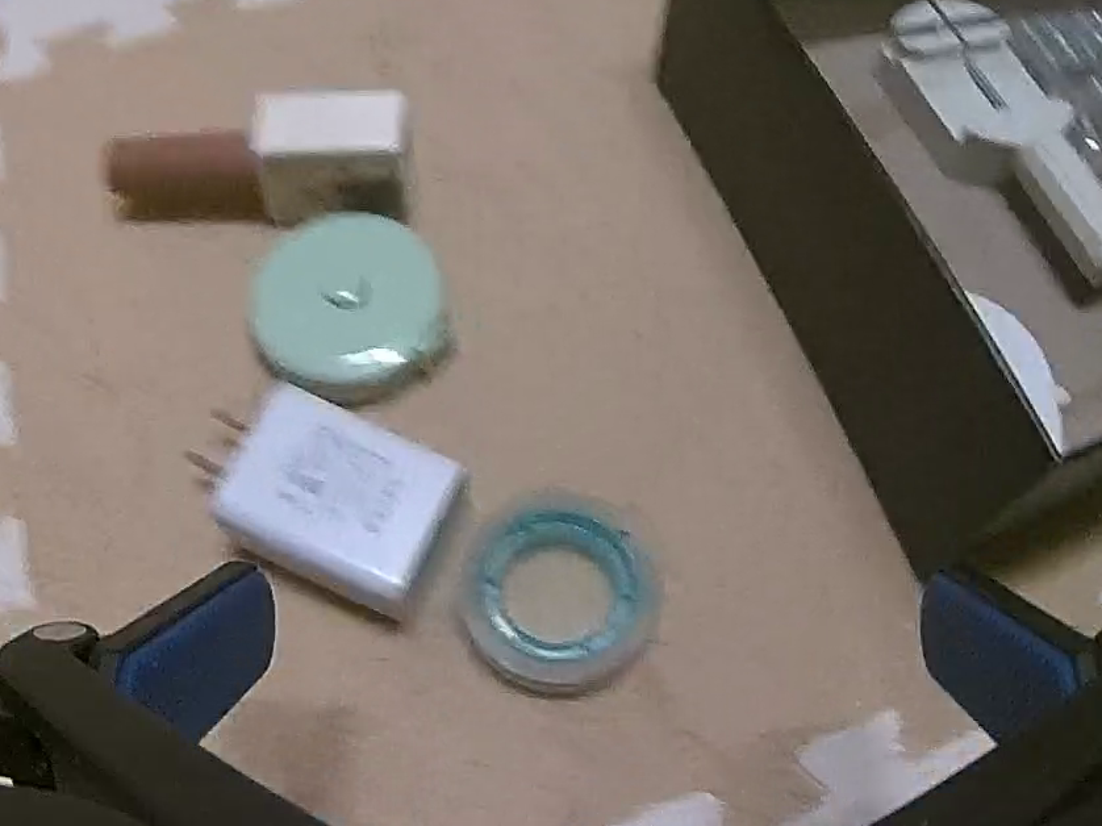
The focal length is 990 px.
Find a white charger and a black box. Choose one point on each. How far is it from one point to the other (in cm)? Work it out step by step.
White charger: pixel (335, 496), depth ~ 20.2 cm
Black box: pixel (731, 119), depth ~ 25.8 cm
Offset in the image plane ~ 13.0 cm
Depth offset = 25.8 - 20.2 = 5.6 cm
Total distance = sqrt(offset in the image plane**2 + depth offset**2) = sqrt(13.0**2 + 5.6**2) = 14.2 cm
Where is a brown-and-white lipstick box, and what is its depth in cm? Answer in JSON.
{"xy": [264, 169], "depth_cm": 24.1}
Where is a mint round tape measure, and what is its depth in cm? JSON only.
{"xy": [346, 307], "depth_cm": 23.6}
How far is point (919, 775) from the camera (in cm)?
20.3
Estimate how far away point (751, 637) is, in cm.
21.8
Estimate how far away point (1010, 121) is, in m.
0.283
